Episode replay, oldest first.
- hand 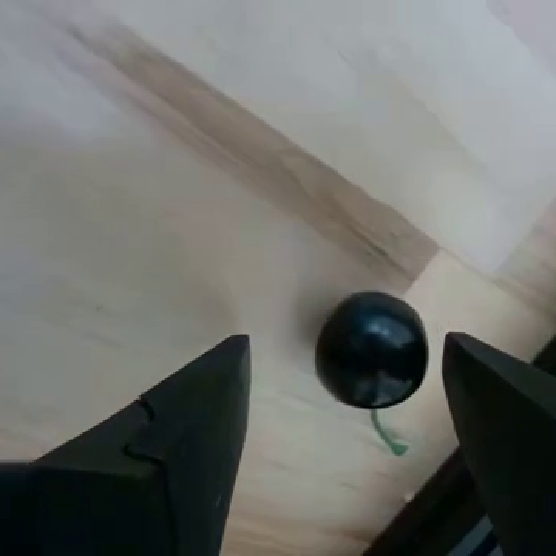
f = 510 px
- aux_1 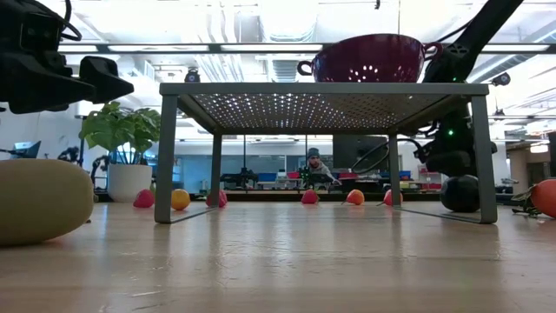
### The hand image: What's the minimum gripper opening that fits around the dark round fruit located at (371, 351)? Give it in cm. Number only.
2.5

